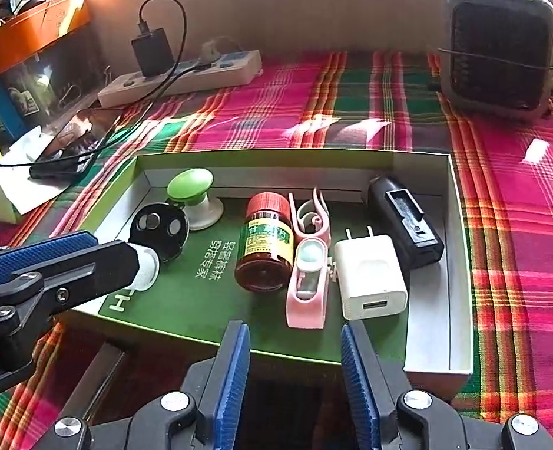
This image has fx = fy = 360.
**Find the distance between the spot at column 98, row 319 and the camera.
[A] 30.6 cm
[B] 54.3 cm
[C] 17.2 cm
[D] 9.7 cm**
[C]

**Which is the more distant of the spot at column 212, row 370 and the spot at column 129, row 107?
[A] the spot at column 212, row 370
[B] the spot at column 129, row 107**
[B]

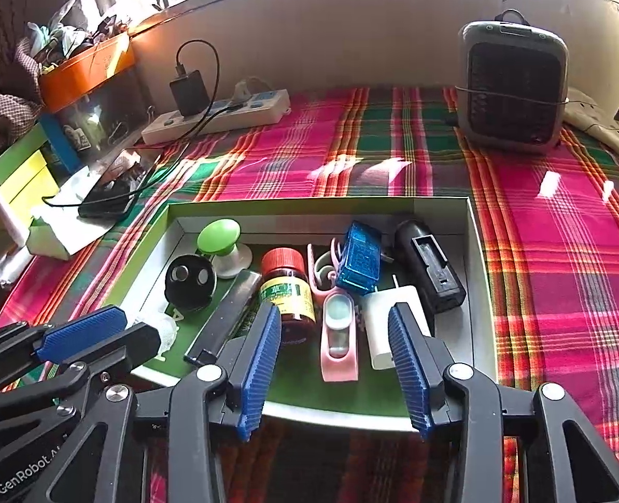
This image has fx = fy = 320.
**Find the distance between the spot at column 373, row 30 and the camera.
[A] 61.3 cm
[B] 24.8 cm
[C] 39.0 cm
[D] 96.5 cm**
[C]

**Which is the more distant of the spot at column 198, row 193 and the spot at column 523, row 94?
[A] the spot at column 198, row 193
[B] the spot at column 523, row 94**
[A]

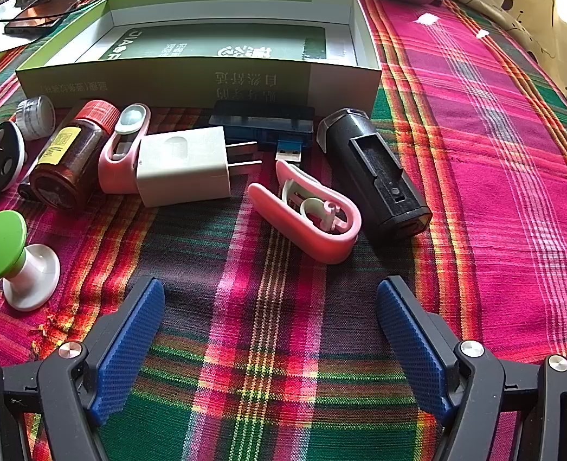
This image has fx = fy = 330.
**Find the distance between the spot at column 109, row 87 and the camera.
[A] 17.1 cm
[B] 36.4 cm**
[A]

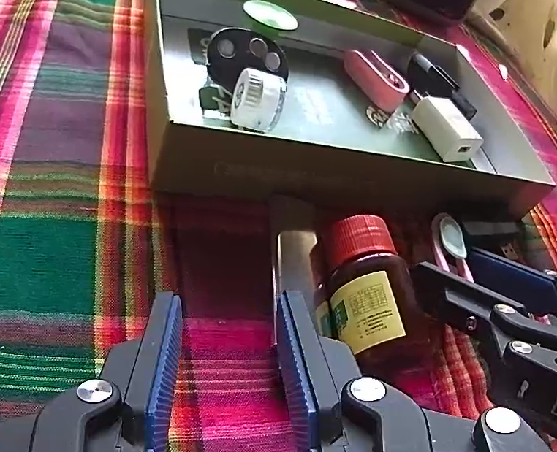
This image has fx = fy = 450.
**Find the distance between the spot at column 82, row 372 and the camera.
[A] 12.3 cm
[B] 6.7 cm
[C] 22.7 cm**
[A]

